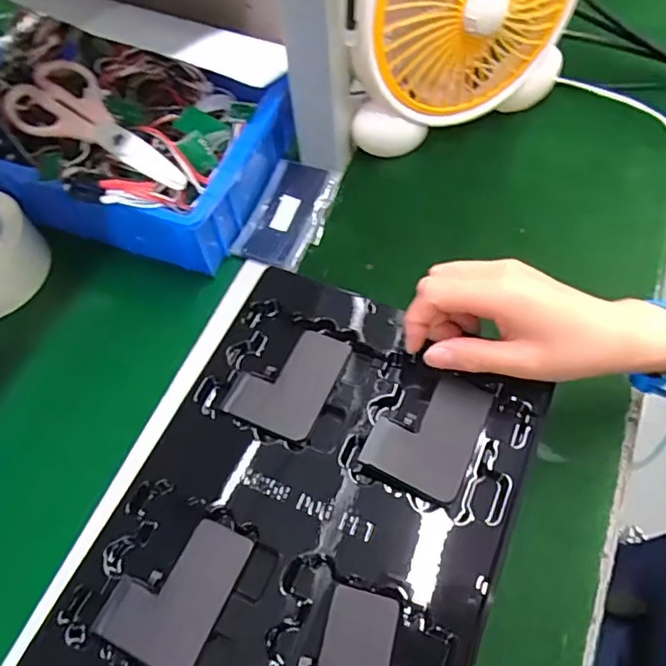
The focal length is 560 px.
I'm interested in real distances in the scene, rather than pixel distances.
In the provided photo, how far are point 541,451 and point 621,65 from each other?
43.9cm

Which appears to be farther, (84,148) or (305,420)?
(84,148)

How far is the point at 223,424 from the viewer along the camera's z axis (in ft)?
1.153

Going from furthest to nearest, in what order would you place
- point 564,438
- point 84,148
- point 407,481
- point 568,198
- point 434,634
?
point 568,198 → point 84,148 → point 564,438 → point 407,481 → point 434,634

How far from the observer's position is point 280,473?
1.084 ft

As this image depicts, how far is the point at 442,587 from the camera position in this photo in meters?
0.299

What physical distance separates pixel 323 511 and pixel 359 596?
1.90 inches

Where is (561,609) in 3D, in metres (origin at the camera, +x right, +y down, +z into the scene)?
(0.143, 0.173, 0.350)

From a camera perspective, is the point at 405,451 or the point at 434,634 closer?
the point at 434,634

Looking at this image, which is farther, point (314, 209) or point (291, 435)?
point (314, 209)

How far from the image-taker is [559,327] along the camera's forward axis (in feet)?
1.027

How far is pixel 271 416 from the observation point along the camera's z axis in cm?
35.6

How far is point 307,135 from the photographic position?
0.500 metres

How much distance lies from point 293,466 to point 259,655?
9.8 centimetres

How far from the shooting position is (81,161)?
1.523ft

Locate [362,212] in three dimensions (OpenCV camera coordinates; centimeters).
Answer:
(2.7, -11.1, 51.6)

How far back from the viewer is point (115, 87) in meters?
0.500

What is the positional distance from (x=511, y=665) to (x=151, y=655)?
21.0 centimetres

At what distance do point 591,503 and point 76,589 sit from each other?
327 millimetres

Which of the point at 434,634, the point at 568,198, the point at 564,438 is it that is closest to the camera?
the point at 434,634

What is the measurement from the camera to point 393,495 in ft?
1.055

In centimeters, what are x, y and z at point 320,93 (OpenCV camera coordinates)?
(-1.0, -19.8, 46.1)

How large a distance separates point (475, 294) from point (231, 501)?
7.28 inches
